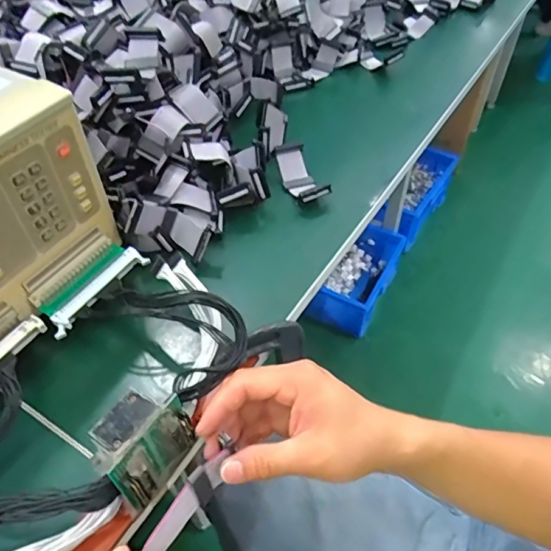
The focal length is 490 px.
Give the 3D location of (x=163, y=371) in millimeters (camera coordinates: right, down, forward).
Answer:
(-98, 84, 426)

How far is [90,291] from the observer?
44.2 centimetres

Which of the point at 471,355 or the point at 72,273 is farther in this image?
the point at 471,355

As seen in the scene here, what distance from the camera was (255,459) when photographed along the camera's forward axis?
31.5 cm

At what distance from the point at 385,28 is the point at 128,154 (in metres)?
0.587

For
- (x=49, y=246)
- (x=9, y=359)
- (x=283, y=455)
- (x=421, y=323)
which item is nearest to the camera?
(x=283, y=455)

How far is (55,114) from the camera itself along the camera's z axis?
385 millimetres

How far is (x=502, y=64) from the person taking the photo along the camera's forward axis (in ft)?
6.673

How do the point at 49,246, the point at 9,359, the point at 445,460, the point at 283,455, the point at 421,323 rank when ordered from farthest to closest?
the point at 421,323 → the point at 49,246 → the point at 9,359 → the point at 445,460 → the point at 283,455

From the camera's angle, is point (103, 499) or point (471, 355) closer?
point (103, 499)

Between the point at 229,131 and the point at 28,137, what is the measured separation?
0.353 metres

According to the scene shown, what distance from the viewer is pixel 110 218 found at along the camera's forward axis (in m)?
0.480

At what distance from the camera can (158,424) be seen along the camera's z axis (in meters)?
0.324

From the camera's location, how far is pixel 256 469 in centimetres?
31.3

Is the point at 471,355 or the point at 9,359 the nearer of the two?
the point at 9,359

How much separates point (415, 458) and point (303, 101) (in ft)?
1.920

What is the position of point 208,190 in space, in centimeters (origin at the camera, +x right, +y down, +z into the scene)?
(-7.6, -9.7, 55.3)

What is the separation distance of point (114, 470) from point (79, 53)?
446 millimetres

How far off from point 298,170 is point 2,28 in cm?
40.3

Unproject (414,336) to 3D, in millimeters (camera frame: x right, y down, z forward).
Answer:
(408, 179, 1426)

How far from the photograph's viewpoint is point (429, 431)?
0.348m

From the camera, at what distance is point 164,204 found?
1.663 ft

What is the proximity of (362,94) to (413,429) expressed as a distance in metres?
0.612
